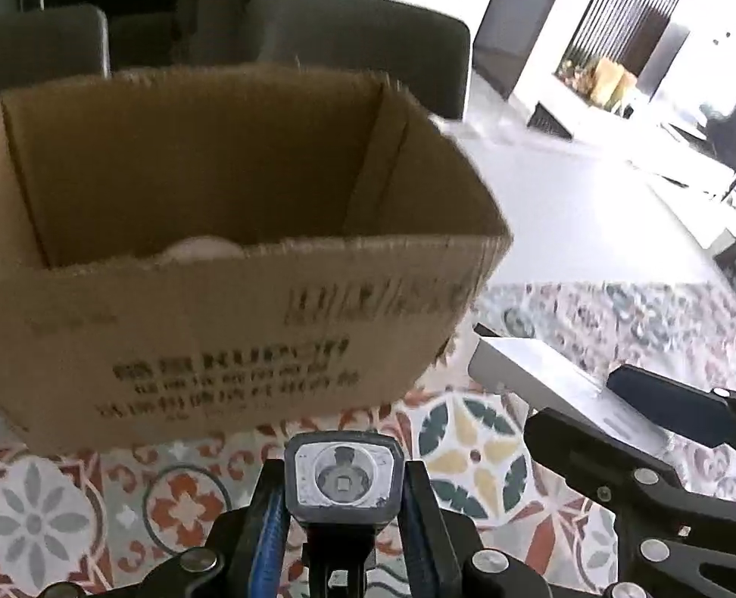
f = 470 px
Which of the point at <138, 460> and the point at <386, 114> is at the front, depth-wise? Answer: The point at <138, 460>
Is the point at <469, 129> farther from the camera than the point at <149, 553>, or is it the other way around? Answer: The point at <469, 129>
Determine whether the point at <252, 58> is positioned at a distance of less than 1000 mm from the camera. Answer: Yep
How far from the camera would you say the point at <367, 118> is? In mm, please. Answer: 284 mm
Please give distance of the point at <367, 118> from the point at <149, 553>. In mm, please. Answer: 287 mm
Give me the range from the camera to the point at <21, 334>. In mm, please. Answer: 131 mm
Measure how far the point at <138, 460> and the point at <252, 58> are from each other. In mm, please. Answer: 611 mm
